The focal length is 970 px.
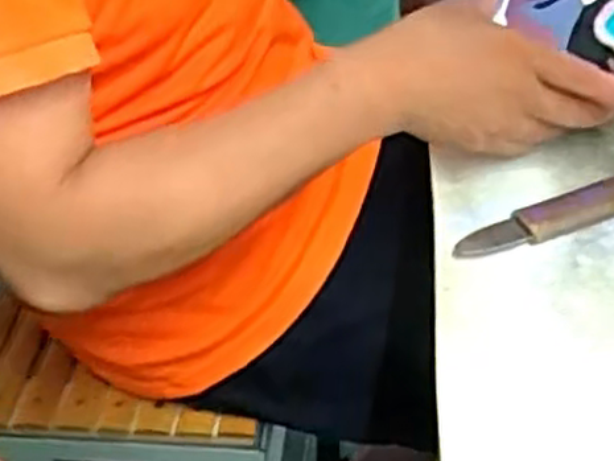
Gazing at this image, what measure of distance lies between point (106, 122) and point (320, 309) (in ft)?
0.80

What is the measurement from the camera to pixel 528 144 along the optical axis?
2.126ft

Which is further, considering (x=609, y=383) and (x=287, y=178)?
(x=287, y=178)

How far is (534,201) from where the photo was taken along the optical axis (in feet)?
2.07

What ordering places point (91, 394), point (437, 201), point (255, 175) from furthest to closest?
point (91, 394)
point (437, 201)
point (255, 175)

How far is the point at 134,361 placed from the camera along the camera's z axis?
0.79m

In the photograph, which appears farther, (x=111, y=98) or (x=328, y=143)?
(x=111, y=98)

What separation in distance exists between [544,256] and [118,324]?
0.35 metres

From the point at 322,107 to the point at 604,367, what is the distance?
216 mm

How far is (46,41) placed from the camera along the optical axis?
0.51m

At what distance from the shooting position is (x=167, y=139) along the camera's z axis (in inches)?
21.84

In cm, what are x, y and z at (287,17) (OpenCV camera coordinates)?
(-1.6, -17.3, 78.6)

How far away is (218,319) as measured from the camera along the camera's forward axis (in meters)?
0.77

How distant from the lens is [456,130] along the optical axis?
0.60 metres

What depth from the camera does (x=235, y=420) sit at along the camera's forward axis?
2.704ft

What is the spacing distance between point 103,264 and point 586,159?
0.33m

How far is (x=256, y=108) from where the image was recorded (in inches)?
21.93

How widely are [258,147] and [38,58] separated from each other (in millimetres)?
129

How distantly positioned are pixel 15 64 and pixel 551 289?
0.33 metres

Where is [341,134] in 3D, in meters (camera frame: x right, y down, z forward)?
(0.021, -0.059, 0.586)

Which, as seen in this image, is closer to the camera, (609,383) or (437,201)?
(609,383)

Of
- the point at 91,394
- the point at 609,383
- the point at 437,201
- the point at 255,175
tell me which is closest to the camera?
the point at 609,383

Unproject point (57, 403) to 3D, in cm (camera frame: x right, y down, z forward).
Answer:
(-21.5, 14.9, 84.4)
